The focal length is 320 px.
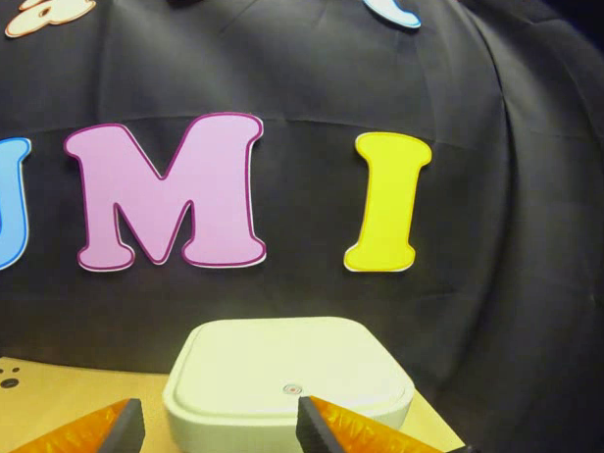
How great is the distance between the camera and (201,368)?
0.227 m

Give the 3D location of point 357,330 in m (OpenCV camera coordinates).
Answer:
(0.067, 0.127, 0.330)

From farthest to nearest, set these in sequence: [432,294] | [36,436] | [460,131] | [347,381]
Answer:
[432,294] → [460,131] → [36,436] → [347,381]

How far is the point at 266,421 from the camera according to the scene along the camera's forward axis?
16.8cm

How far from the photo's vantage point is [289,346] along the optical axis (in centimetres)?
28.3

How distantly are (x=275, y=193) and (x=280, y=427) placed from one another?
426mm

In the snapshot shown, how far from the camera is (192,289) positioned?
544mm

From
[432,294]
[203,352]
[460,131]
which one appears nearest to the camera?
[203,352]

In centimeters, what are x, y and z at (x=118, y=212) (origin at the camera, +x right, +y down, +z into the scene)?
(-31.5, -3.7, 48.0)

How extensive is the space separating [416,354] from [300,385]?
1.989 ft

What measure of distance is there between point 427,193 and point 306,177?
0.248m

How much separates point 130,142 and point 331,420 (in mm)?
529

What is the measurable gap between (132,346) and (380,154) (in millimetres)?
684

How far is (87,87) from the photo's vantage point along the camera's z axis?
424 mm

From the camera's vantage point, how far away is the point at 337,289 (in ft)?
1.980

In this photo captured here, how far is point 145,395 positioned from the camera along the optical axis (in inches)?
20.84

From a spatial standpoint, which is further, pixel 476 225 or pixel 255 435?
pixel 476 225

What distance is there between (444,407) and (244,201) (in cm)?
83.6

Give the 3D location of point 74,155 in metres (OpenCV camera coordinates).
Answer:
(-0.384, -0.162, 0.436)

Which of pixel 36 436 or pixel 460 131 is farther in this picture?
pixel 460 131

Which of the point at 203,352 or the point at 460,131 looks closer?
the point at 203,352

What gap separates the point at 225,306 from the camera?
0.566 meters

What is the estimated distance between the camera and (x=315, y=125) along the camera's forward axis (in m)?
0.525
